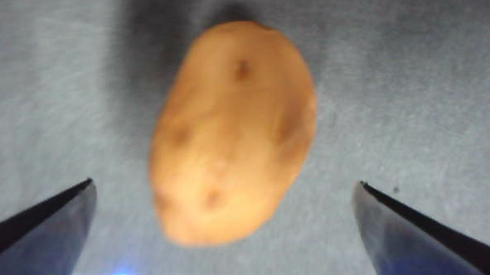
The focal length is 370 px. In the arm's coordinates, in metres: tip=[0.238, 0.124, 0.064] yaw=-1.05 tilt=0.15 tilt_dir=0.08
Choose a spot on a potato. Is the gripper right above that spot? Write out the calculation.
Potato: pixel (233, 137)
Where the gripper would land: (230, 186)
Gap right in the image ≈ 0.001 m
Gap up in the image ≈ 0.018 m
Image right, in the arm's axes = (cos(yaw), sin(yaw)) = (cos(-1.05), sin(-1.05)) = (0.498, -0.867)
Image up, in the arm's axes = (-sin(yaw), cos(yaw)) = (0.867, 0.498)
Move = gap right × image right + gap up × image up = 0.001 × (0.498, -0.867) + 0.018 × (0.867, 0.498) = (0.016, 0.008) m
Target = tip + move = (0.238, 0.124) + (0.016, 0.008) = (0.254, 0.132) m
Length of the move = √(0.016² + 0.008²) = 0.018 m
Lined up (within 0.02 m)? 0.018 < 0.02, so yes
